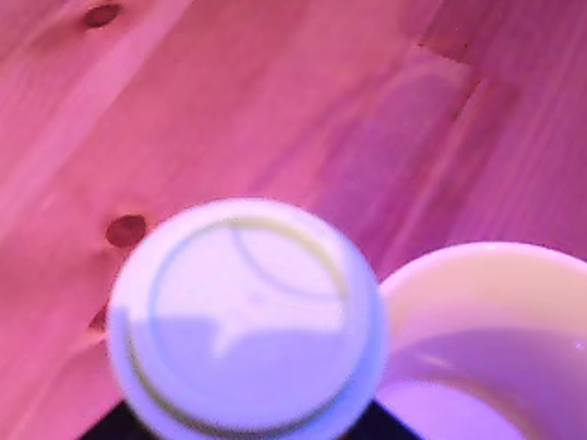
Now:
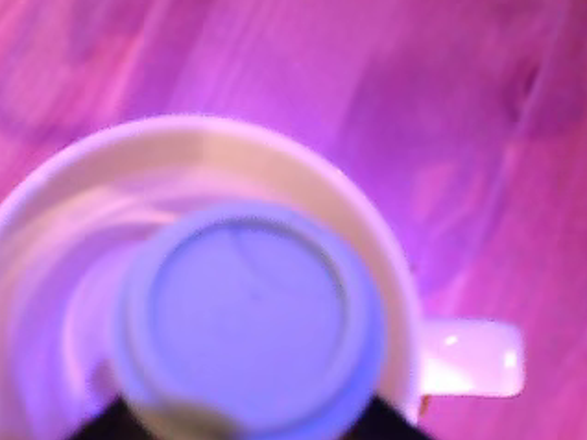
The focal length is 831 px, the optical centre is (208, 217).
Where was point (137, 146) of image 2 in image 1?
[466, 263]
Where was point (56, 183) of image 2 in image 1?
[410, 281]
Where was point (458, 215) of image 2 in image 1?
out of view
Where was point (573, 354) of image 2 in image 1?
out of view
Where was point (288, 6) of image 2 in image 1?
[524, 215]
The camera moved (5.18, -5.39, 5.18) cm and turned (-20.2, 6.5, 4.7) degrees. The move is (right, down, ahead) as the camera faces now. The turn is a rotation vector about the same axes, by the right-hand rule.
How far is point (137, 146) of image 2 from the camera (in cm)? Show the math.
Match in image 1: (466, 263)
Lens distortion: small
Corrected for the turn = (466, 263) rotated by (20.2, -6.5, -4.7) degrees = (365, -53)
Parallax in x = 365 - 137 = 228 px
Pixels from centre = 365 - 208 = 157 px
Depth = (focal length × move right - pixels from centre × move ahead) / parallax = (831 × 5.18 - 157 × 5.18) / 228 = (4304.58 - 813.26) / 228 = 3491.32 / 228 = 15.3 cm
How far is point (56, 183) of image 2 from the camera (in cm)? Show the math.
Match in image 1: (410, 281)
Lens distortion: small
Corrected for the turn = (410, 281) rotated by (20.2, -6.5, -4.7) degrees = (310, -30)
Parallax in x = 310 - 56 = 254 px
Pixels from centre = 310 - 208 = 102 px
Depth = (focal length × move right - pixels from centre × move ahead) / parallax = (831 × 5.18 - 102 × 5.18) / 254 = (4304.58 - 528.36) / 254 = 3776.22 / 254 = 14.9 cm
